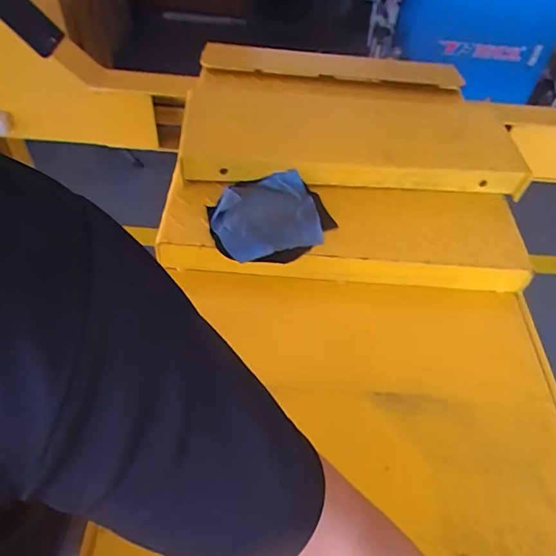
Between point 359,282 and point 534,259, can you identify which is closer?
point 359,282

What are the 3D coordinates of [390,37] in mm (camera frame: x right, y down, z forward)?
(527, -1131, 2157)

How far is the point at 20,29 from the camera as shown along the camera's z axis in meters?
0.83

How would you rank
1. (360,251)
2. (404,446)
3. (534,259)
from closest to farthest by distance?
(404,446) < (360,251) < (534,259)

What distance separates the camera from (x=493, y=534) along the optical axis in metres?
0.44

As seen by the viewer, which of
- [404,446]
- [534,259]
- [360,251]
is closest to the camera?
[404,446]

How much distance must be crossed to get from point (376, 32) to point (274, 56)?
143.8 centimetres

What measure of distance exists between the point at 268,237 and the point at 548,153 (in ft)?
2.25

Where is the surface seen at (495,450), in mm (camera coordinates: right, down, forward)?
(231, 183, 487)

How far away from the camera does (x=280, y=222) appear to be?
0.60 meters

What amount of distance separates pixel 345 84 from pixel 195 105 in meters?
0.30

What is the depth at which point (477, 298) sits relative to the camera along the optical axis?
2.059ft

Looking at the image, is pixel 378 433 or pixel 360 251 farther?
pixel 360 251

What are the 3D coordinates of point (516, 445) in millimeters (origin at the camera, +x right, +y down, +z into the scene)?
(256, 180, 494)

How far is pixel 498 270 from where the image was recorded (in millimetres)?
601

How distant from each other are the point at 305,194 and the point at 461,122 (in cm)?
31.0

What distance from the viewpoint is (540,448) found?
0.50 m

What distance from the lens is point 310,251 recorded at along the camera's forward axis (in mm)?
595

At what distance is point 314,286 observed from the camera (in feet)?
2.07

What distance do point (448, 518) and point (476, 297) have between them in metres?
0.29

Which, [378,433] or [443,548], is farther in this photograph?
[378,433]

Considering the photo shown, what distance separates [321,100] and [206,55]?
335mm

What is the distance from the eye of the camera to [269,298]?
634 millimetres
